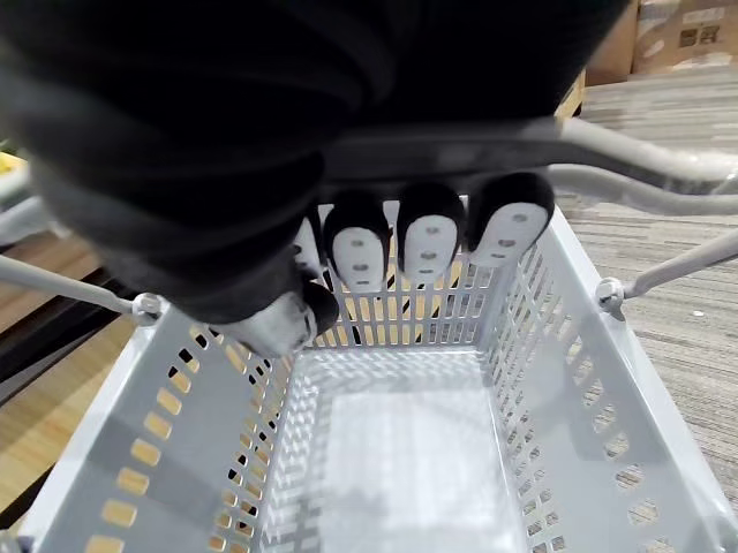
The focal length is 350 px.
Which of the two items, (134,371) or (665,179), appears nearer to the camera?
(665,179)

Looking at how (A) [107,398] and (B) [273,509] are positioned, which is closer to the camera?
(A) [107,398]

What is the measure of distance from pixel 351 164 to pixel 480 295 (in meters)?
0.30

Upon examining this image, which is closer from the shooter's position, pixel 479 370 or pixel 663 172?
pixel 663 172

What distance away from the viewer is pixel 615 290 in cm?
15.6

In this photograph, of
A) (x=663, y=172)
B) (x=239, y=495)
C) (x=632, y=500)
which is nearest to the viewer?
(x=663, y=172)

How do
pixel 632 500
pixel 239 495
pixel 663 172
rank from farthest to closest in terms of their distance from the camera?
pixel 239 495
pixel 632 500
pixel 663 172

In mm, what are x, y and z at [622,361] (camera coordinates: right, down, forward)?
(107, 29, 142)

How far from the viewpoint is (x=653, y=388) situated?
130 mm

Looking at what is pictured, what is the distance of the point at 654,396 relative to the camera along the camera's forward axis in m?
0.13

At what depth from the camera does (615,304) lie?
157 mm

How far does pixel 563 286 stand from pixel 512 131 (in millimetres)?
163

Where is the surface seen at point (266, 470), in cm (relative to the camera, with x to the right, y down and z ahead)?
(-8.6, 16.7, 32.1)

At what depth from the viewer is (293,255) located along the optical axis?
0.252 feet

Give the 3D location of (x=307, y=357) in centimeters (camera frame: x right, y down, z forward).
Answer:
(-6.2, 8.0, 41.3)

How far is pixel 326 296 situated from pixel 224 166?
0.195ft

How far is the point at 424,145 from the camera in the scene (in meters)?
0.07

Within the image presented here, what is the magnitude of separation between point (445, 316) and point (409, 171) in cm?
30.6

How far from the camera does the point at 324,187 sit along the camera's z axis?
76mm

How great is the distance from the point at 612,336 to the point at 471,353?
24.4 centimetres

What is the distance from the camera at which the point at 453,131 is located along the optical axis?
6.4 centimetres

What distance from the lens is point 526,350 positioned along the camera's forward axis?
0.26m

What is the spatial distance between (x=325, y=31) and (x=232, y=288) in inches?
1.72
